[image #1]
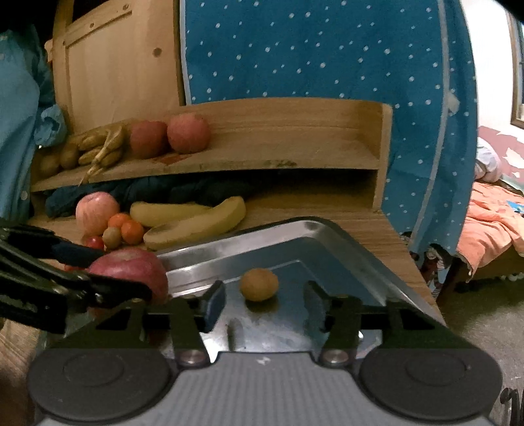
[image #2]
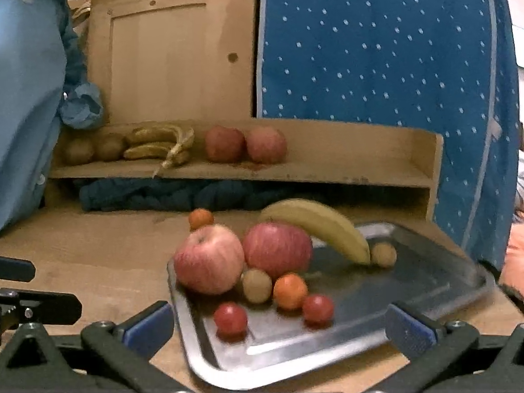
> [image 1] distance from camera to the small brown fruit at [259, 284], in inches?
6.8 in
